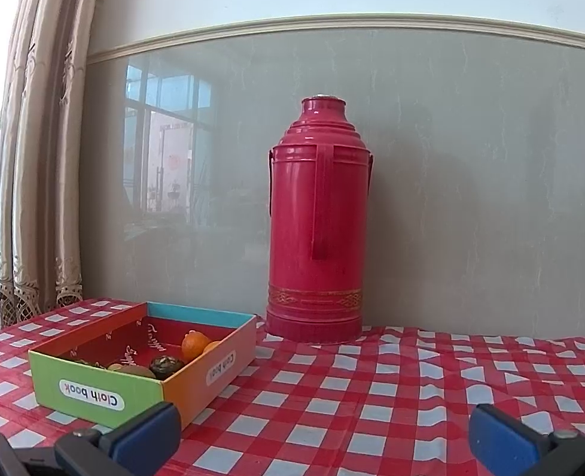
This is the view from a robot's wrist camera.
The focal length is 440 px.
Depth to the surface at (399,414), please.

0.407 metres

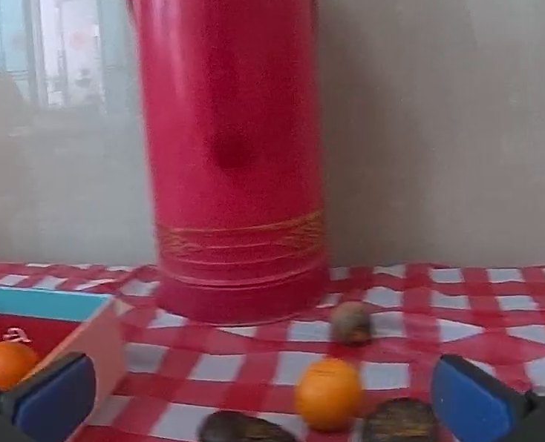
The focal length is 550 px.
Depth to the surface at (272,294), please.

0.423 metres

